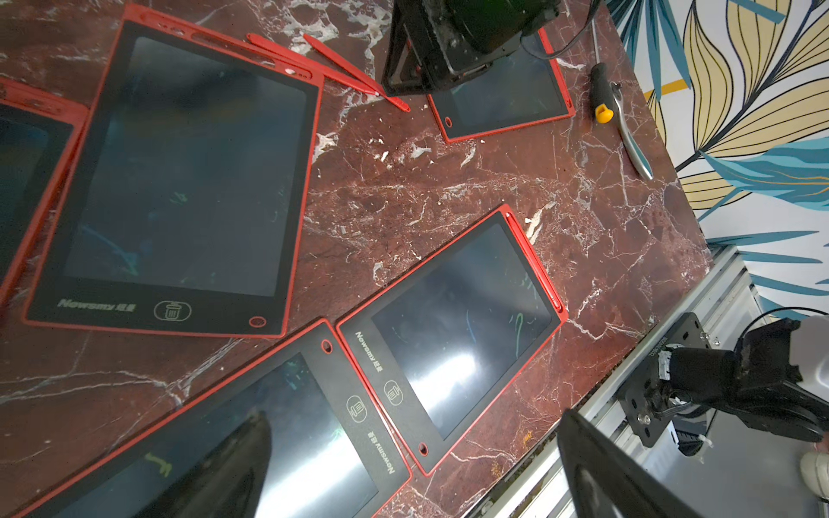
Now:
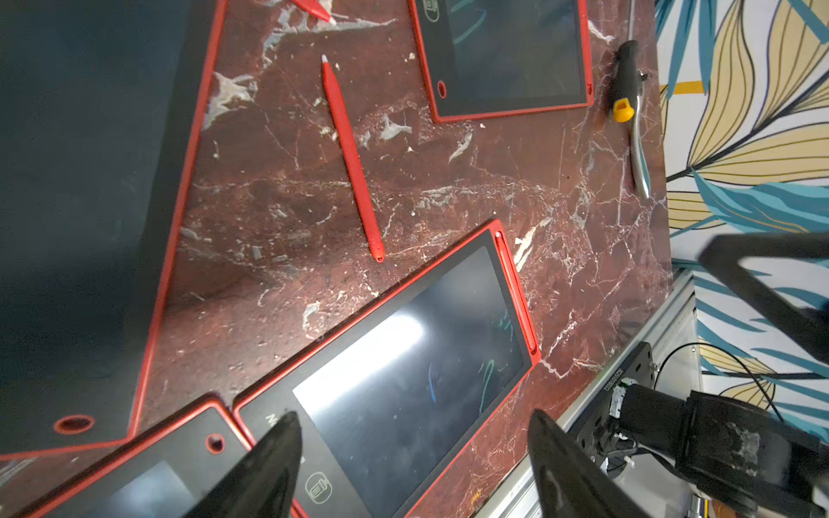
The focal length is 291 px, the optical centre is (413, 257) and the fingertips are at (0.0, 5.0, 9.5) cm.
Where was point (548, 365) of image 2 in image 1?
[579, 326]
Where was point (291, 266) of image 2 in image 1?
[363, 238]
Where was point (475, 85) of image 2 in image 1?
[472, 115]
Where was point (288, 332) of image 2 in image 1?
[365, 280]
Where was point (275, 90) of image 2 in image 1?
[347, 138]
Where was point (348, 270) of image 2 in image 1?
[399, 241]
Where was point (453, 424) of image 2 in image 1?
[493, 364]
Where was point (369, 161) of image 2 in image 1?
[405, 172]
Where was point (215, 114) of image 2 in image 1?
[317, 154]
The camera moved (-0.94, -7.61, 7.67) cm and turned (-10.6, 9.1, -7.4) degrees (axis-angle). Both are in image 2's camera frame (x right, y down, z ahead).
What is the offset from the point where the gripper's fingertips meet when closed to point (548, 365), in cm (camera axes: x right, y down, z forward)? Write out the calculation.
Same point in image 1: (579, 326)
Lens distortion: small
With the camera's turn undone = (579, 326) rotated by (10.6, -9.1, 7.4) degrees = (513, 284)
Shift in y = 284 - 365 = -81 px
Pixels from centre = 284 - 257 = 27 px
Depth = (focal length · move down - pixels from centre · move ahead) / shift = (291 · (-7.61) - 27 · 7.67) / (-81) = (-2214.51 - 207.09) / (-81) = -2421.6 / (-81) = 29.9 cm
Right of the camera ≈ 13.9 cm
Down from the camera ≈ 10.4 cm
Offset = (right, down, depth) - fingertips = (13.9, 10.4, 29.9) - (0.0, 5.0, 9.5) = (13.9, 5.4, 20.4) cm
Between the fingers? no
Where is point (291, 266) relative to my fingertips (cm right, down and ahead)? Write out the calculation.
Same point in image 1: (363, 238)
Lens distortion: small
With the camera's turn undone = (363, 238) rotated by (10.6, -9.1, 7.4) degrees = (318, 171)
Shift in y = 171 - 266 = -95 px
Pixels from centre = 171 - 257 = -86 px
Depth = (focal length · move down - pixels from centre · move ahead) / shift = (291 · (-7.61) - (-86) · 7.67) / (-95) = (-2214.51 - (-659.62)) / (-95) = -1554.89 / (-95) = 16.4 cm
Right of the camera = (x - centre x) · depth / focal length = (291 - 413) · 16.4 / 291 = -6.9 cm
Down from the camera = (y - centre y) · depth / focal length = (266 - 257) · 16.4 / 291 = 0.5 cm
Offset = (right, down, depth) - fingertips = (-6.9, 0.5, 16.4) - (0.0, 5.0, 9.5) = (-6.9, -4.5, 6.9) cm
Between the fingers? no
